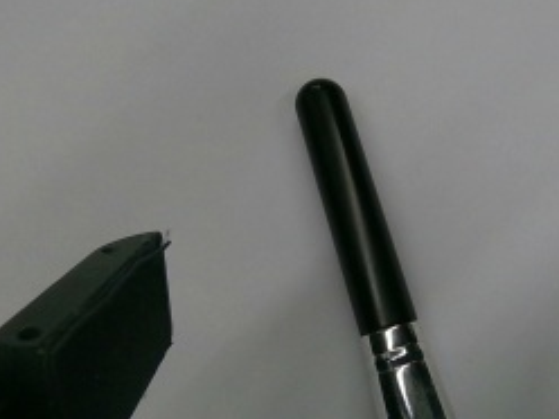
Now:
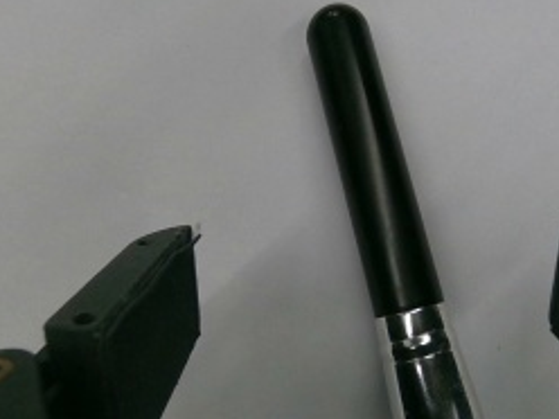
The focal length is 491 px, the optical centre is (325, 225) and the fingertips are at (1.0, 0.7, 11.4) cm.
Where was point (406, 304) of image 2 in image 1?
[386, 323]
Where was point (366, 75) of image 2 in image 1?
[345, 136]
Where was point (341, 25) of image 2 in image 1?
[323, 96]
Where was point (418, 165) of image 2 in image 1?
[395, 208]
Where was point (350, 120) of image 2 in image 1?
[333, 174]
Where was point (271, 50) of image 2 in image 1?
[265, 118]
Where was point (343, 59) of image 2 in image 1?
[326, 124]
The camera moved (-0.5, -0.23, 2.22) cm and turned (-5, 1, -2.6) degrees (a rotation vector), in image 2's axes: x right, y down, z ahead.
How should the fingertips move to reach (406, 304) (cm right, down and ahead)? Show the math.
In image 1: (386, 323)
Lens distortion: small
Corrected for the turn = (386, 323) rotated by (5, -1, 2.6) degrees = (373, 281)
Parallax in x = 373 - 406 = -33 px
Pixels from centre = 373 - 325 = 48 px
Depth = (focal length * move right - pixels from centre * move ahead) / parallax = (491 * (-0.5) - 48 * 2.22) / (-33) = (-245.5 - 106.56) / (-33) = -352.06 / (-33) = 10.7 cm
Right of the camera = (x - centre x) * depth / focal length = (406 - 325) * 10.7 / 491 = 1.8 cm
Down from the camera = (y - centre y) * depth / focal length = (304 - 225) * 10.7 / 491 = 1.7 cm
Offset = (right, down, depth) - fingertips = (1.8, 1.7, 10.7) - (1.0, 0.7, 11.4) = (0.8, 1.0, -0.7) cm
Is that point where the fingertips would close? yes
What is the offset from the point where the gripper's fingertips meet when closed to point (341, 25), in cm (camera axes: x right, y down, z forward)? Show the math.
In image 1: (323, 96)
Lens distortion: small
Corrected for the turn = (323, 96) rotated by (5, -1, 2.6) degrees = (321, 49)
Parallax in y = 49 - 25 = 24 px
Pixels from centre = 49 - 225 = -176 px
Depth = (focal length * move down - pixels from centre * move ahead) / parallax = (491 * (-0.23) - (-176) * 2.22) / 24 = (-112.93 - (-390.72)) / 24 = 277.79 / 24 = 11.6 cm
Right of the camera = (x - centre x) * depth / focal length = (341 - 325) * 11.6 / 491 = 0.4 cm
Down from the camera = (y - centre y) * depth / focal length = (25 - 225) * 11.6 / 491 = -4.7 cm
Offset = (right, down, depth) - fingertips = (0.4, -4.7, 11.6) - (1.0, 0.7, 11.4) = (-0.6, -5.4, 0.2) cm
Is that point where the fingertips would close? no
